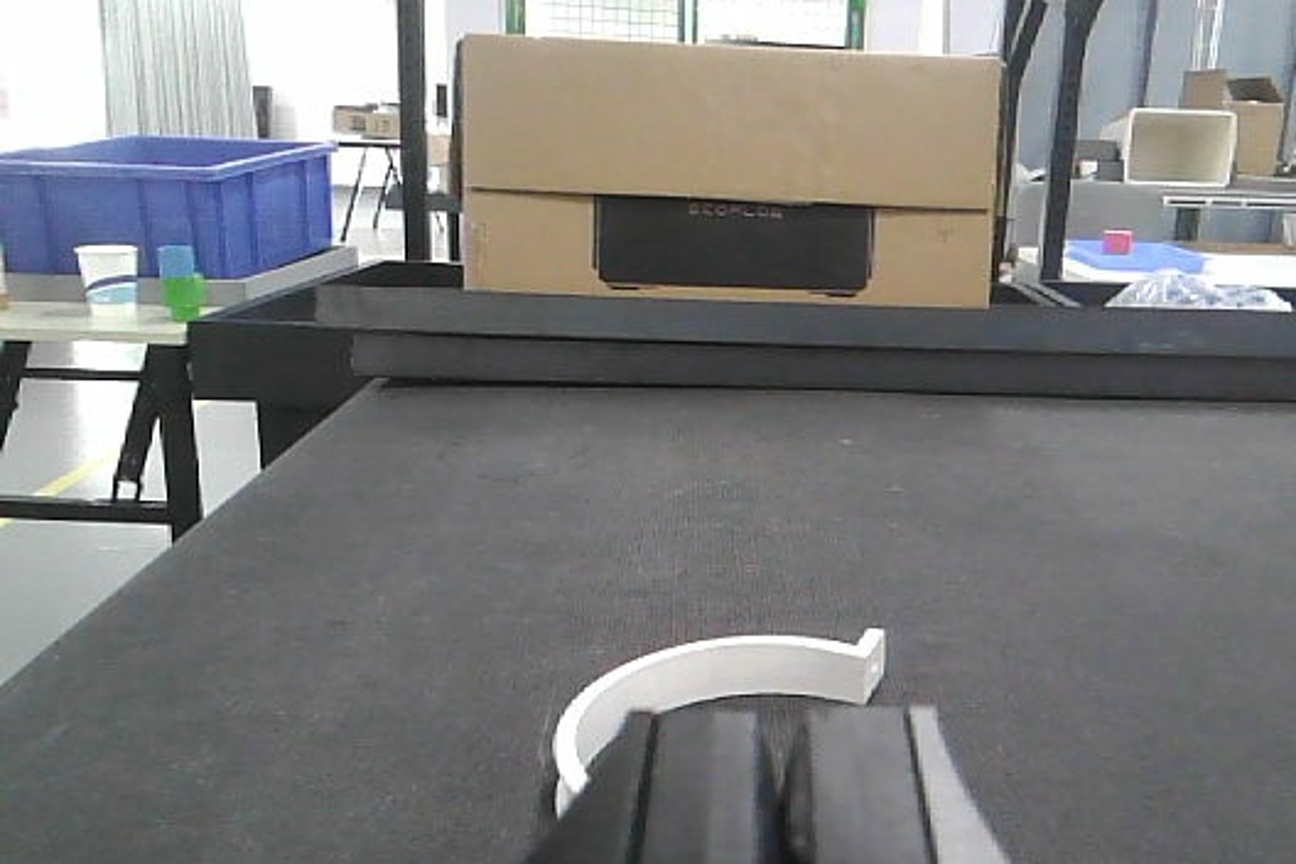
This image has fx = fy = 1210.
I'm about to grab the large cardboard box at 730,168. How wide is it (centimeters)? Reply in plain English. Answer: The real width of the large cardboard box at 730,168 is roughly 21.7 cm.
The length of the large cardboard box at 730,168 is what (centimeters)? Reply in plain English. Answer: Along its longest axis, the large cardboard box at 730,168 measures 47.4 cm.
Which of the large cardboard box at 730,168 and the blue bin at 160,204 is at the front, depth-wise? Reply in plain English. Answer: Weighing the large cardboard box at 730,168 against the blue bin at 160,204 for camera distance, the nearer is the large cardboard box.
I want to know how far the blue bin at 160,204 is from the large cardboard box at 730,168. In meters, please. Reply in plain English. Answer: The 3D distance between the blue bin at 160,204 and the large cardboard box at 730,168 comes to 0.841 m.
